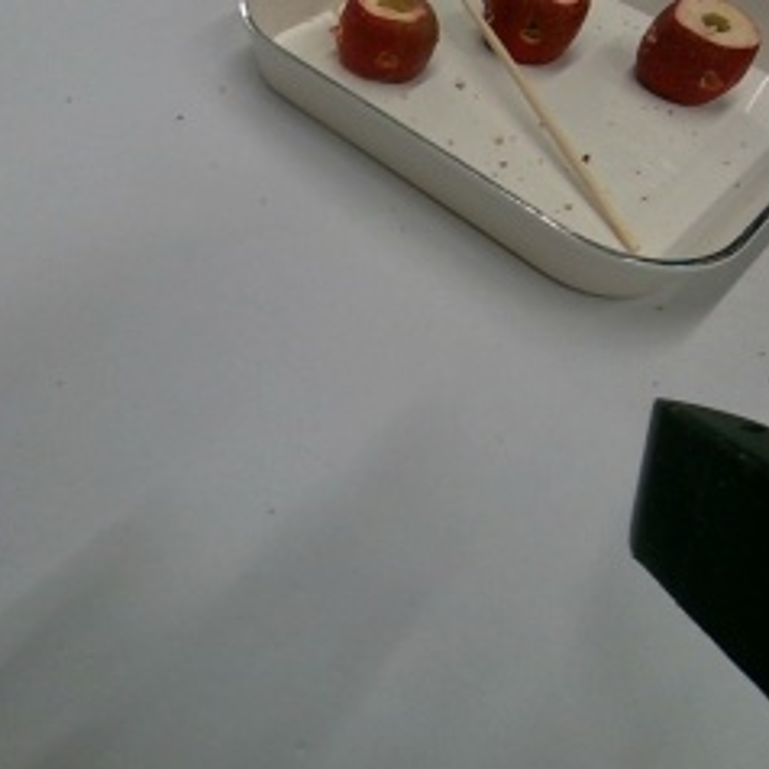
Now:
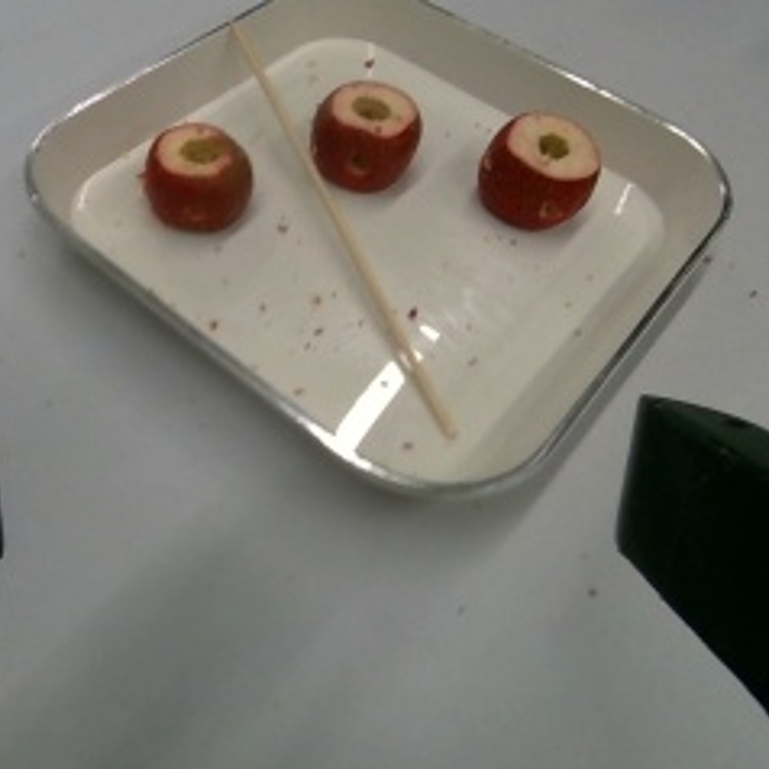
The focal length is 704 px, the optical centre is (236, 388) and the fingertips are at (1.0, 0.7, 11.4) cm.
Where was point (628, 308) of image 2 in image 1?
out of view
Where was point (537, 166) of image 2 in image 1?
[704, 35]
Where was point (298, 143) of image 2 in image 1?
[477, 12]
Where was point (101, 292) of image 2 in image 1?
[299, 122]
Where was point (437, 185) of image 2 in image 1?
[596, 64]
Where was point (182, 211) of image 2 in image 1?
[375, 58]
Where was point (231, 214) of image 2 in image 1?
[416, 67]
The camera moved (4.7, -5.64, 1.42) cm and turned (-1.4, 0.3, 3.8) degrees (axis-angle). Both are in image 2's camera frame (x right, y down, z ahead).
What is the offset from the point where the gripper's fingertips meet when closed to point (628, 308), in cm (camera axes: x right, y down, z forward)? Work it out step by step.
Match in image 1: out of view, so can't triangulate
Depth ~ 18.1 cm
Right of the camera = (x - centre x) * depth / focal length = (628 - 236) * 18.1 / 704 = 10.1 cm
Down from the camera = (y - centre y) * depth / focal length = (308 - 388) * 18.1 / 704 = -2.1 cm
From the fingertips = (right, down, depth) - fingertips = (10.1, -2.1, 18.1) - (1.0, 0.7, 11.4) = (9.1, -2.8, 6.7) cm
Between the fingers? no
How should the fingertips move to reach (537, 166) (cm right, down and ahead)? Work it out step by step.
Match in image 1: (704, 35)
Lens distortion: small
With the camera's turn undone = (704, 35) rotated by (1.4, -0.3, -3.8) degrees = (680, -16)
Parallax in y = -16 - 166 = -182 px
Pixels from centre = -16 - 388 = -404 px
Depth = (focal length * move down - pixels from centre * move ahead) / parallax = (704 * (-5.64) - (-404) * 1.42) / (-182) = (-3970.56 - (-573.68)) / (-182) = -3396.88 / (-182) = 18.7 cm
Right of the camera = (x - centre x) * depth / focal length = (537 - 236) * 18.7 / 704 = 8.0 cm
Down from the camera = (y - centre y) * depth / focal length = (166 - 388) * 18.7 / 704 = -5.9 cm
From the fingertips = (right, down, depth) - fingertips = (8.0, -5.9, 18.7) - (1.0, 0.7, 11.4) = (7.0, -6.6, 7.3) cm
Between the fingers? no
